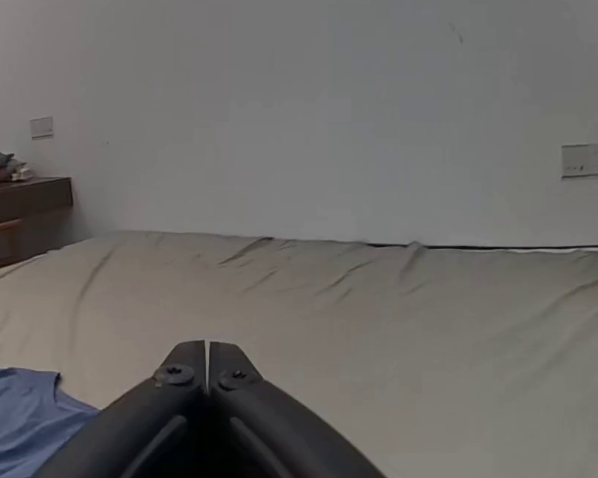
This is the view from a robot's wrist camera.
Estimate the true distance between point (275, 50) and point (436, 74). 0.531 meters
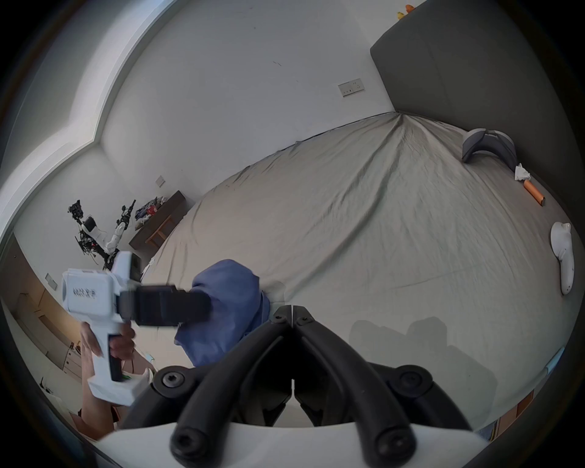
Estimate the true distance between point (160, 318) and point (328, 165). 0.648 meters
